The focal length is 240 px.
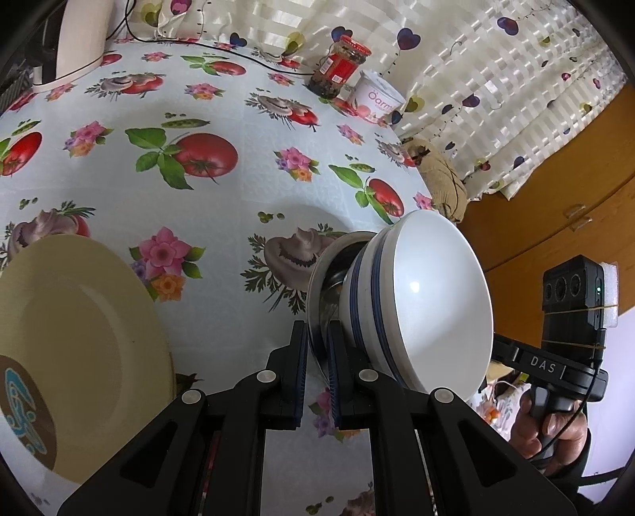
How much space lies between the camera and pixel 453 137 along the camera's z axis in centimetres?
69.7

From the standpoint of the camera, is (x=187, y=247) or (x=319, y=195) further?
(x=319, y=195)

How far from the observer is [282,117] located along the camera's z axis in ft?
0.957

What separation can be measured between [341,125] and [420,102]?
378 millimetres

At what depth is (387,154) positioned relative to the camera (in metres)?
0.405

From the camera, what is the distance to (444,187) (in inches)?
23.84

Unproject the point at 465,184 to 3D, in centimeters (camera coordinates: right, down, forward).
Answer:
(60.4, -33.2, 81.2)

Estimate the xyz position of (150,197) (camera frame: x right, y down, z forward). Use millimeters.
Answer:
(-134, -56, 160)

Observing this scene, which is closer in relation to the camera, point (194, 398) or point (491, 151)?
point (194, 398)

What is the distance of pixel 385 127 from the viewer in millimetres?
475

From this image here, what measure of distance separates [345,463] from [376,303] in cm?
15.7

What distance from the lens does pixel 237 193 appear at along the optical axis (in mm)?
205

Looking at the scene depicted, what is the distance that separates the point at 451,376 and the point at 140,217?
0.242m

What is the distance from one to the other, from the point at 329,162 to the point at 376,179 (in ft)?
0.276

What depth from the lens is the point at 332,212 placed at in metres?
0.257

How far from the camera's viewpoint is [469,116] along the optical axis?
593 mm
